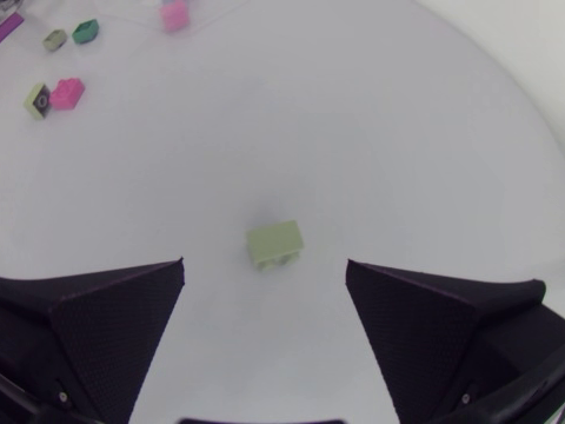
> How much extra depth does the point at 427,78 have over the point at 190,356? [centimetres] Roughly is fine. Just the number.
12
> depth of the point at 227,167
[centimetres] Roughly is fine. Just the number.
21
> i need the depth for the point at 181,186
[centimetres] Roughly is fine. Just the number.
20
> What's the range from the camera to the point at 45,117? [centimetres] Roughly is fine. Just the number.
20
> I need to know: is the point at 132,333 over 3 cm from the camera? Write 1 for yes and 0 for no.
1
